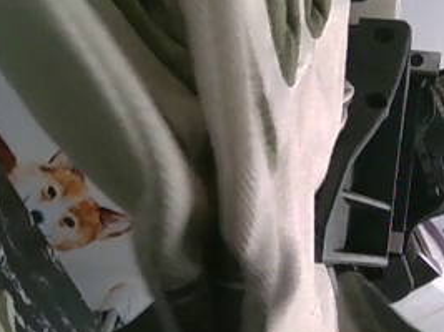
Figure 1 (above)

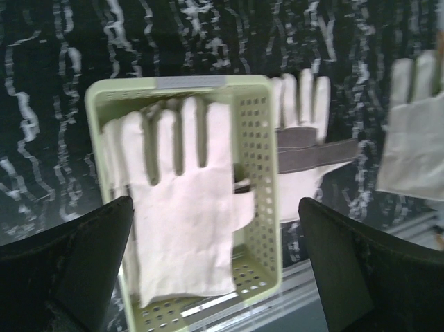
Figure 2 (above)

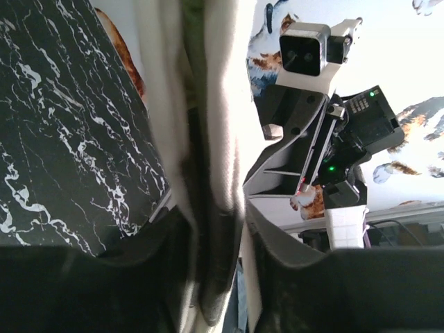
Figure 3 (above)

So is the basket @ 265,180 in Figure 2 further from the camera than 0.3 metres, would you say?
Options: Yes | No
Yes
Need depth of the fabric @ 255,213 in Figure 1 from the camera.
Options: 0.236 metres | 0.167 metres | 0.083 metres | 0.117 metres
0.083 metres
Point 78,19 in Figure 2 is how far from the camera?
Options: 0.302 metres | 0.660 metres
0.302 metres
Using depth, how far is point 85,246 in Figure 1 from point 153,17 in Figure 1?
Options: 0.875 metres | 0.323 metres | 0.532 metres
0.875 metres
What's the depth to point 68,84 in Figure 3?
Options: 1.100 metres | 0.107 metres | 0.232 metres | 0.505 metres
0.505 metres
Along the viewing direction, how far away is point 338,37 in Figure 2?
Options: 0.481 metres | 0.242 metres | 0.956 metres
0.481 metres
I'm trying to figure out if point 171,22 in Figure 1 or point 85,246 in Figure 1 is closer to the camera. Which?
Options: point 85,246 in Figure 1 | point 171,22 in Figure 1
point 171,22 in Figure 1
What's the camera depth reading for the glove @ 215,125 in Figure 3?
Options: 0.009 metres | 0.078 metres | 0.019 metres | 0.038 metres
0.078 metres
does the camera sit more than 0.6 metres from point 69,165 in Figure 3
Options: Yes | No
No
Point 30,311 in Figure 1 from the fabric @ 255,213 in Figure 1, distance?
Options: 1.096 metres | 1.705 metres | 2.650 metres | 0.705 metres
0.705 metres
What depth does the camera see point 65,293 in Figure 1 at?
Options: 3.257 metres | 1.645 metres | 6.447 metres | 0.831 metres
0.831 metres
